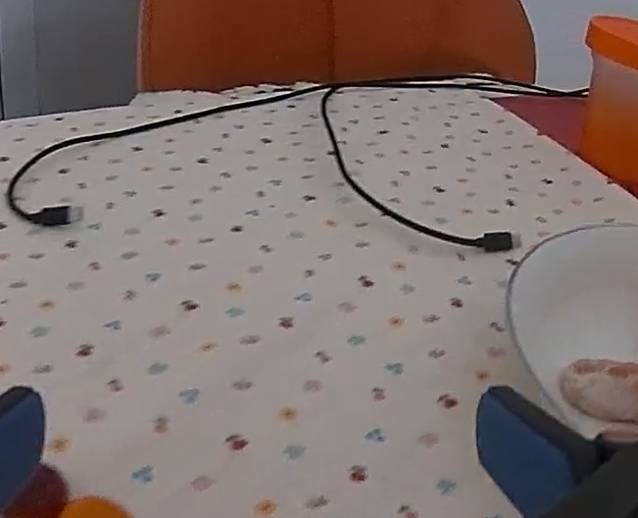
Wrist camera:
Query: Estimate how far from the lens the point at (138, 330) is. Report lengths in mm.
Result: 311 mm
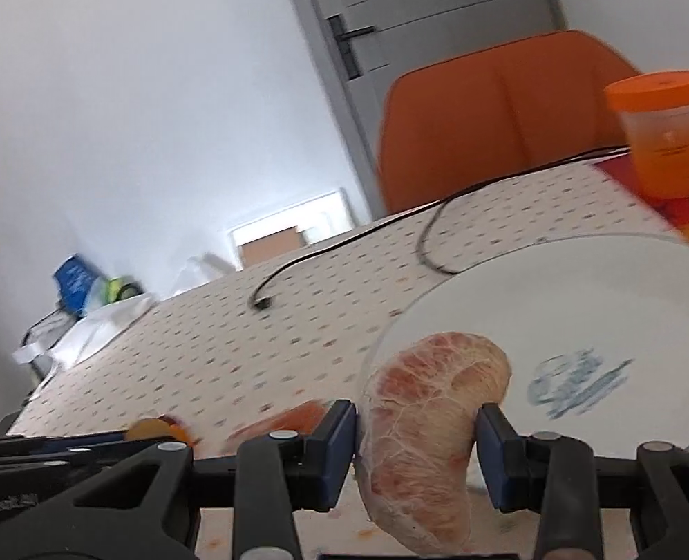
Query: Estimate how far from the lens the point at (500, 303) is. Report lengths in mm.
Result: 306 mm
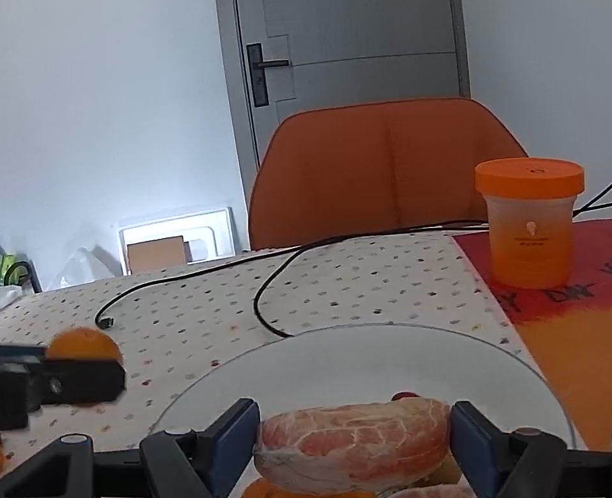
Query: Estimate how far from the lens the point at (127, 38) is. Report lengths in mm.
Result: 1592 mm
